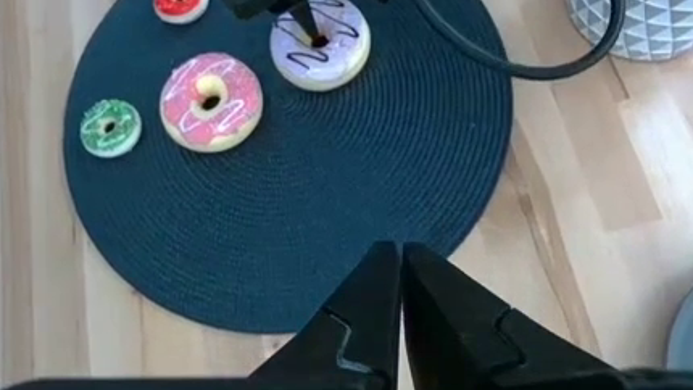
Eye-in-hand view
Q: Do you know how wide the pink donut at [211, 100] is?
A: 8.2 centimeters
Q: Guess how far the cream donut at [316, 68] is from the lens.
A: 41.3 centimeters
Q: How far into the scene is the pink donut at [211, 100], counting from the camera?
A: 43.5 centimeters
